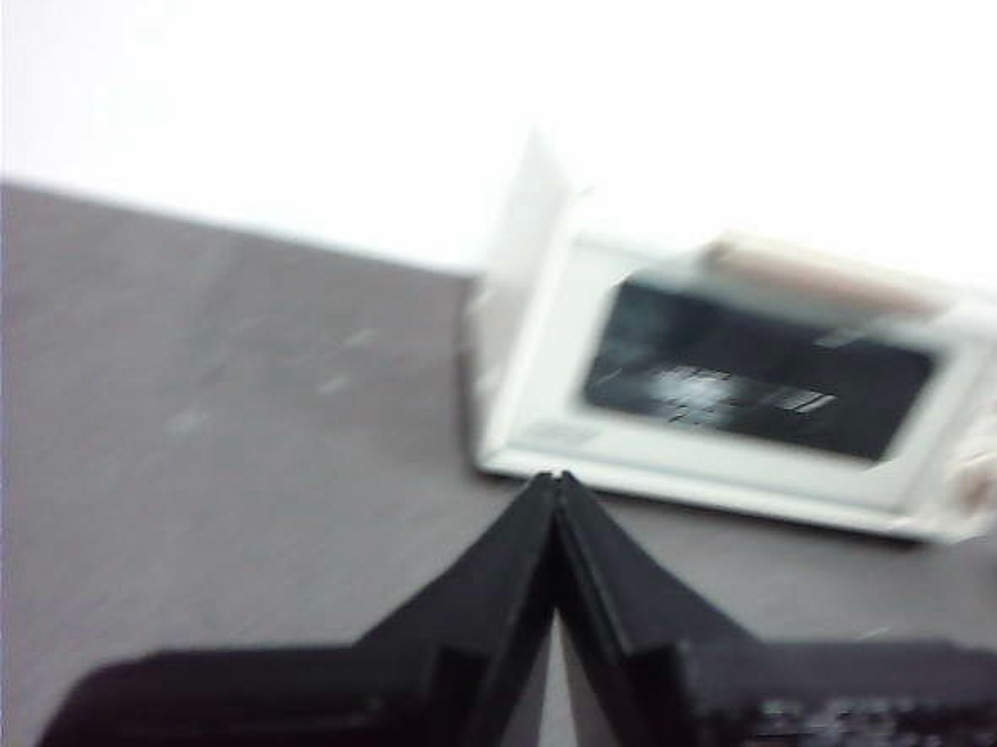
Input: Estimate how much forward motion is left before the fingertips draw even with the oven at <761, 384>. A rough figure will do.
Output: 32 centimeters
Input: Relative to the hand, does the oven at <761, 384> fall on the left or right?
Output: right
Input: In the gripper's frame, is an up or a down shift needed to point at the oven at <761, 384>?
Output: down
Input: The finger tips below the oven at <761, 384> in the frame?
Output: yes
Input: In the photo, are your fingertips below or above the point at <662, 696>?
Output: above
